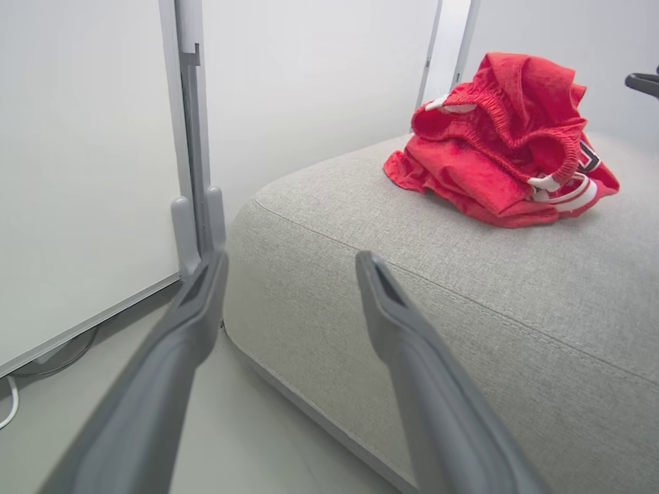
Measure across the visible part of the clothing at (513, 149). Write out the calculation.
Actual size ≈ 15.2 cm
Edges: (483, 221), (550, 61)
Apparent size = √((550 − 483)² + (221 − 61)²) = 173 px
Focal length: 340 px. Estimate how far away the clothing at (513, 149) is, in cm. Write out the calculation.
Distance = focal length × actual size / apparent size = 340 × 15.2 / 173 = 29.9 cm
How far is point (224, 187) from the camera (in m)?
0.730
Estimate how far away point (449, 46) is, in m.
1.263
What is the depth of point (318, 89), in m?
0.857
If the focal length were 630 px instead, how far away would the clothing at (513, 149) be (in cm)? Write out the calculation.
Distance = focal length × actual size / apparent size = 630 × 15.2 / 173 = 55.4 cm
